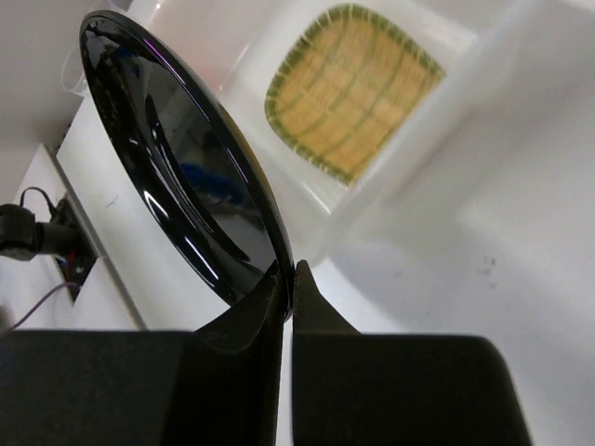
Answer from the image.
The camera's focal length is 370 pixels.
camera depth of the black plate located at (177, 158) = 7.5 inches.
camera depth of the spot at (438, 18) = 15.2 inches.
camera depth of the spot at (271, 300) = 3.9 inches.
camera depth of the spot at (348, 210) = 15.7 inches.
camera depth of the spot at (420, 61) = 13.9 inches.
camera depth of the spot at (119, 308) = 24.2 inches.
